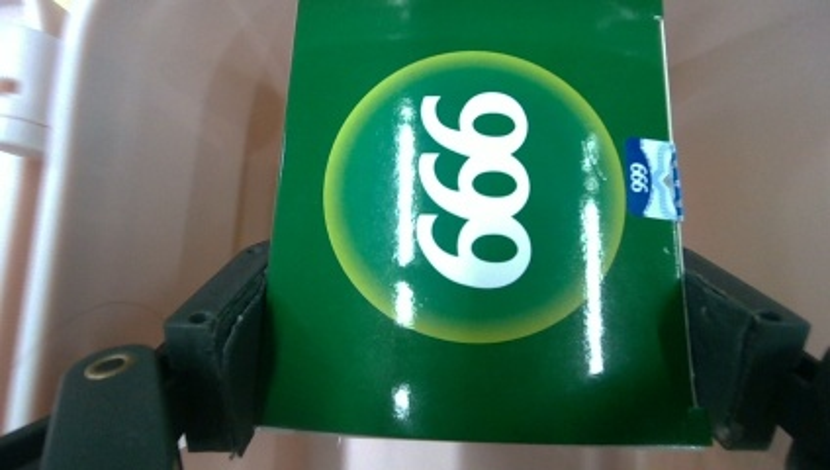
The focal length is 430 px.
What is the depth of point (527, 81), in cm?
8.4
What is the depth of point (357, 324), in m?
0.078
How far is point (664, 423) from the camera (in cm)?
7.4
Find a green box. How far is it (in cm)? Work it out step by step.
Position in the image: (476, 320)
Opposite edges: (276, 216), (675, 223)
Apparent size = √((675 − 276)² + (223 − 216)²) = 399 px
Actual size ≈ 7.6 cm
Distance from the camera = focal length × actual size / apparent size = 430 × 7.6 / 399 = 8.2 cm
